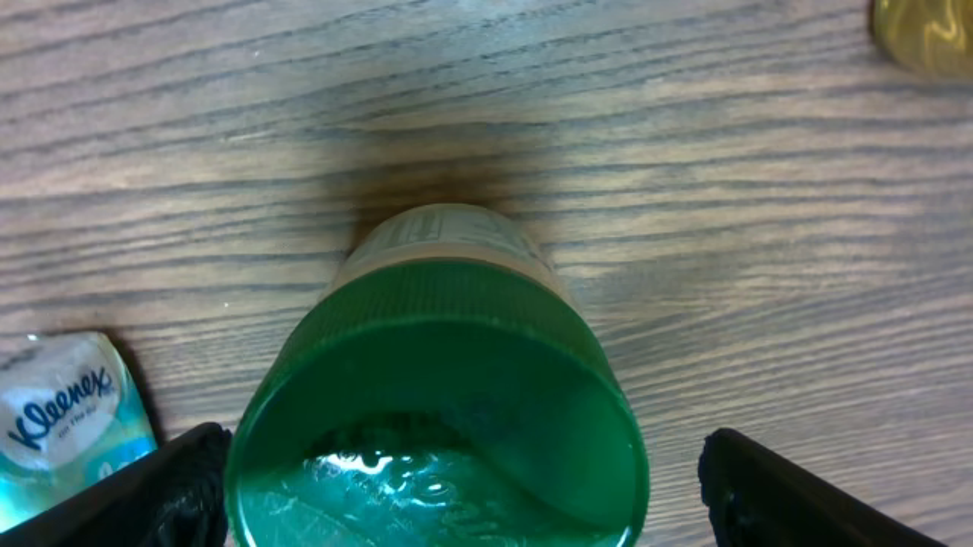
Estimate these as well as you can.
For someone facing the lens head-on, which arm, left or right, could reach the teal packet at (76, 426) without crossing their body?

right

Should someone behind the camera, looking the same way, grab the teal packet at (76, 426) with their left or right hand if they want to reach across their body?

right

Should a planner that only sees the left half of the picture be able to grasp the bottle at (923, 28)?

no

